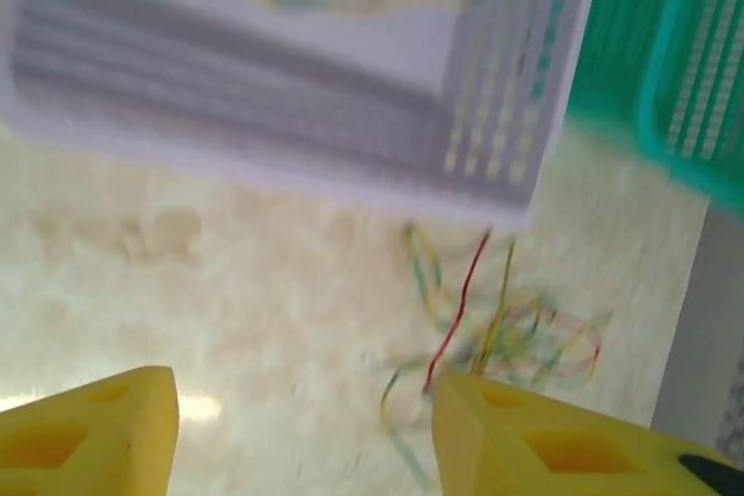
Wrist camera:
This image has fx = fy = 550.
[request] Robot self-check: advance 10 cm in gripper direction; still short of the teal basket located at (653, 27)?
[reply] yep
[request] Left or right: which way must the jaws travel to line up with the teal basket located at (653, 27)?
[reply] right
[request] Wrist camera view: which way, up or down, to aim the gripper at the teal basket located at (653, 27)?
[reply] up
